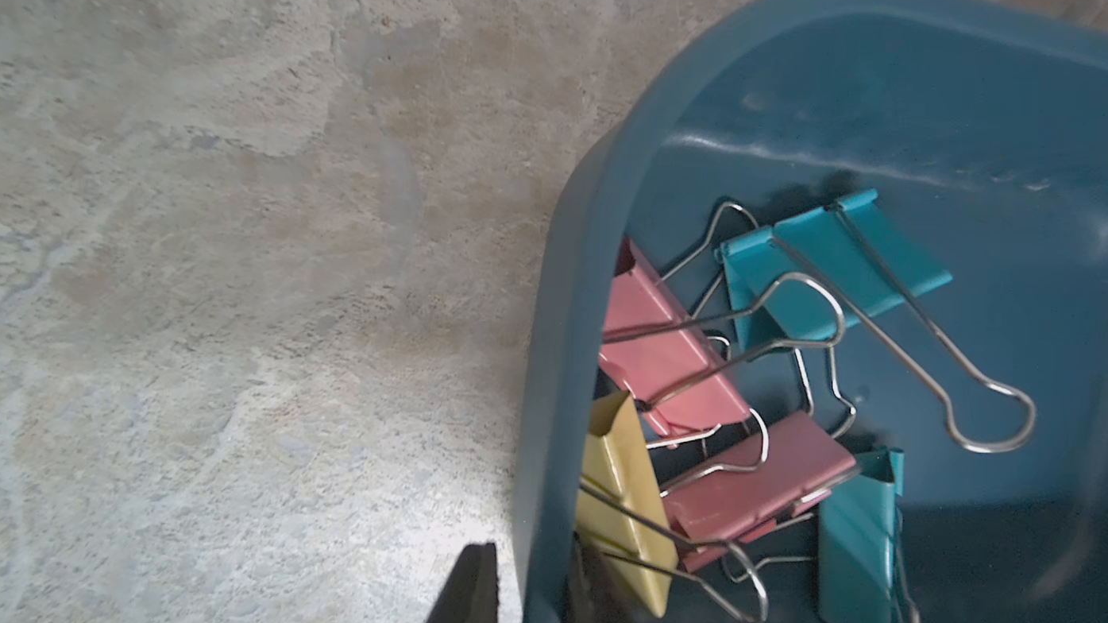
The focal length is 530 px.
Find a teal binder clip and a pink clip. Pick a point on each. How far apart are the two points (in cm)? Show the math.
Teal binder clip: pixel (865, 589), depth ≈ 15.5 cm
Pink clip: pixel (647, 364), depth ≈ 13.8 cm
Offset in the image plane ≈ 9.3 cm
Depth offset = 15.5 - 13.8 = 1.7 cm
Straight-line distance = √(offset in the image plane² + depth offset²) = √(9.3² + 1.7²) = 9.5 cm
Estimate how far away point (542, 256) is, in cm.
13.8
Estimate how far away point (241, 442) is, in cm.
12.8
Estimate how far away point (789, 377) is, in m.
0.156
